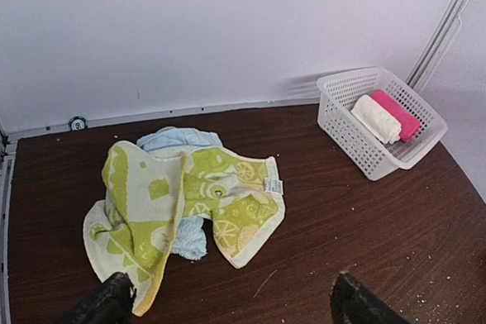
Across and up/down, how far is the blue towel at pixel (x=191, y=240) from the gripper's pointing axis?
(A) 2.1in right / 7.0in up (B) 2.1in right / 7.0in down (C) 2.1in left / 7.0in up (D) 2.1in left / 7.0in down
D
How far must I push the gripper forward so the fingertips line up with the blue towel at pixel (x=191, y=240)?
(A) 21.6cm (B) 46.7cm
A
